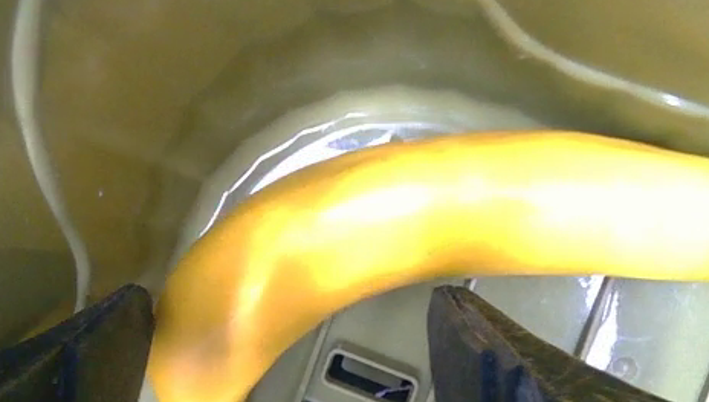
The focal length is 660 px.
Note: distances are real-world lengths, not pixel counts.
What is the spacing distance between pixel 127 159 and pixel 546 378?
0.087 m

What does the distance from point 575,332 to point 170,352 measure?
10.1 cm

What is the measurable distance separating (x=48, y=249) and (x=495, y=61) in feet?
0.322

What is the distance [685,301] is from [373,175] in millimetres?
91

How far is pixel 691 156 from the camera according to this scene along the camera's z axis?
14.8 centimetres

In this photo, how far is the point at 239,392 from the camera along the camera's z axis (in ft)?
0.487

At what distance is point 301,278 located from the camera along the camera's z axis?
13.8 cm

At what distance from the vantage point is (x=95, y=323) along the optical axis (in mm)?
113

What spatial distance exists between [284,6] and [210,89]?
0.028 metres

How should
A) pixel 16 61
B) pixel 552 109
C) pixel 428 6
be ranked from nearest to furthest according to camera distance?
1. pixel 16 61
2. pixel 428 6
3. pixel 552 109

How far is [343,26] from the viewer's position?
135mm

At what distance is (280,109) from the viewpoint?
0.171 metres

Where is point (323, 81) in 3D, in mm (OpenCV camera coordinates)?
(-8, -30, 166)

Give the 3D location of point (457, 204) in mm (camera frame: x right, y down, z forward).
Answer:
(21, 1, 137)

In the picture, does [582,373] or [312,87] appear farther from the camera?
[312,87]

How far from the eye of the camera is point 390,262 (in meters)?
0.140

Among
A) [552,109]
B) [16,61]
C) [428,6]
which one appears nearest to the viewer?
[16,61]

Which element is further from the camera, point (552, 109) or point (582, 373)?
point (552, 109)

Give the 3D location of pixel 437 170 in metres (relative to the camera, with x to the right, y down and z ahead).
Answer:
(0.017, -0.006, 0.138)

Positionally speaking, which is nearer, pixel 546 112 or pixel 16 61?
pixel 16 61

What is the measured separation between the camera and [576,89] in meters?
0.142

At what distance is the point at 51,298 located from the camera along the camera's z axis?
12.7 centimetres

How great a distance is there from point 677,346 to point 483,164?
3.04 inches
